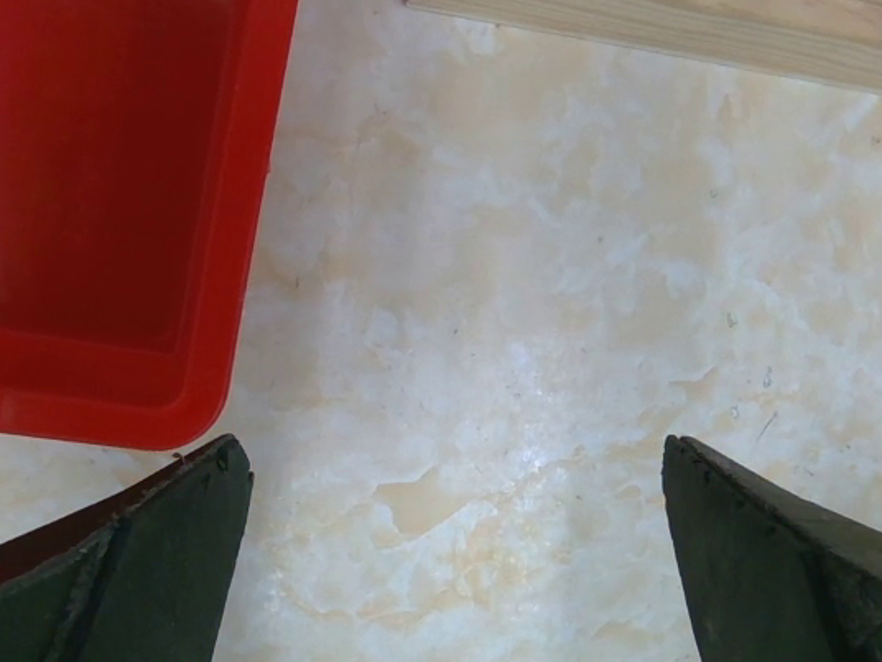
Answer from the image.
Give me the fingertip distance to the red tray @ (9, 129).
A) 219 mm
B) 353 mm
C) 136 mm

A)

